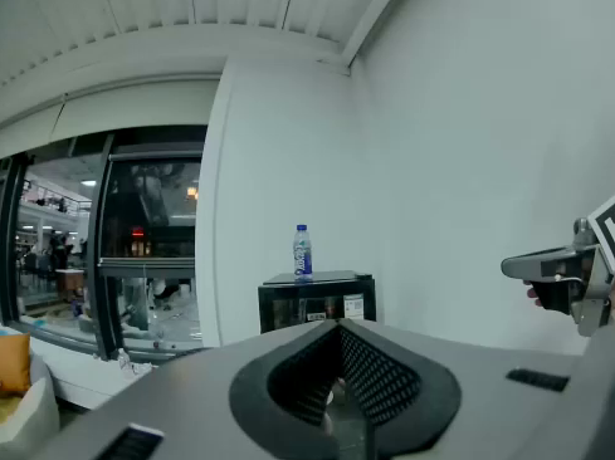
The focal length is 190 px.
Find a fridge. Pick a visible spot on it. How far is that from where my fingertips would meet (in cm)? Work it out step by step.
Where the fingertips would meet: at (345, 308), depth ≈ 11.0 cm
Fridge: at (313, 298), depth ≈ 57.0 cm
Ahead = object depth − fingertip depth = 57.0 − 11.0 = 46.0 cm
Right of the fingertips ≈ -6.7 cm
Down from the fingertips ≈ 19.1 cm
Total distance = √(ahead² + right² + down²) = √(46.0² + (-6.7)² + 19.1²) = 50.3 cm
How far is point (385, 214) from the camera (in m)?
1.108
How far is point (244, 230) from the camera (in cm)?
96.1
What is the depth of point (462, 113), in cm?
64.5
